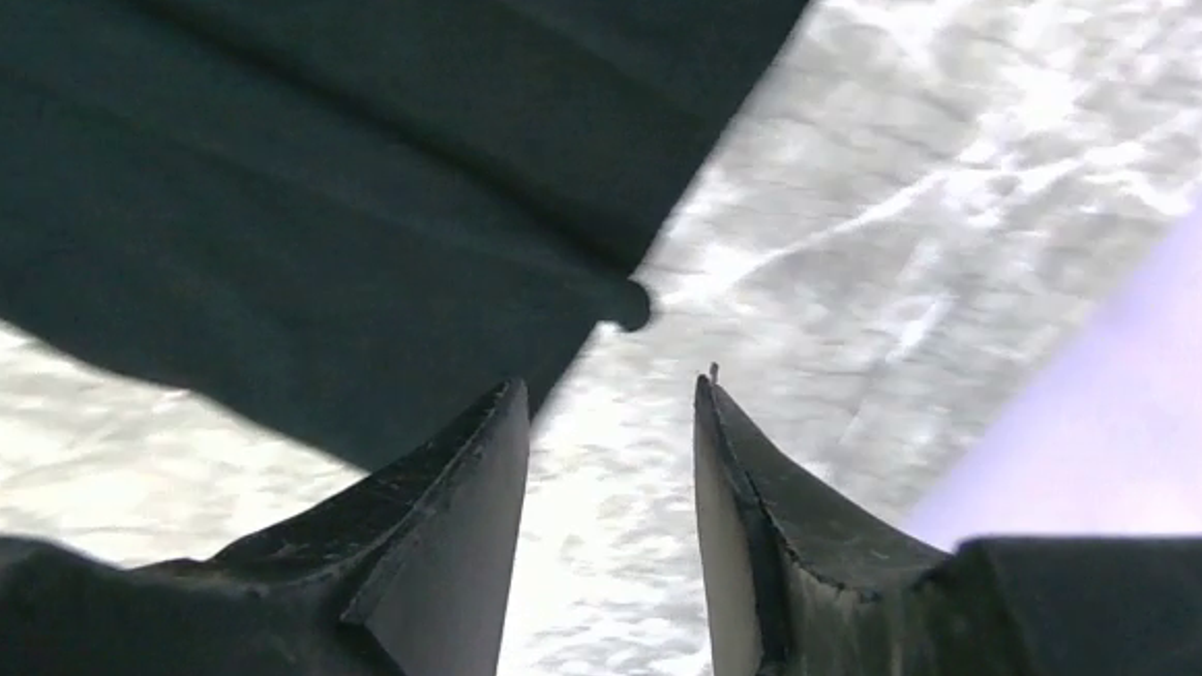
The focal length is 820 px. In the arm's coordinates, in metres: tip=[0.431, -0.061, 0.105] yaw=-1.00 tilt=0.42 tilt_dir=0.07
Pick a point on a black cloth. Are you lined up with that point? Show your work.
Black cloth: at (346, 98)
Where the gripper would land: (552, 207)
Gap right in the image ≈ -0.049 m
Gap up in the image ≈ 0.034 m
Image right, in the arm's axes = (cos(yaw), sin(yaw)) = (cos(-1.00), sin(-1.00)) = (0.540, -0.841)
Image up, in the arm's axes = (-sin(yaw), cos(yaw)) = (0.841, 0.540)
Move = gap right * image right + gap up * image up = -0.049 * (0.540, -0.841) + 0.034 * (0.841, 0.540) = (0.002, 0.060) m
New position = tip + move = (0.431, -0.061) + (0.002, 0.060) = (0.433, -0.001) m
Length of the move = sqrt(0.002^2 + 0.060^2) = 0.060 m
Lined up (within 0.02 m)? 0.060 >= 0.02, so no
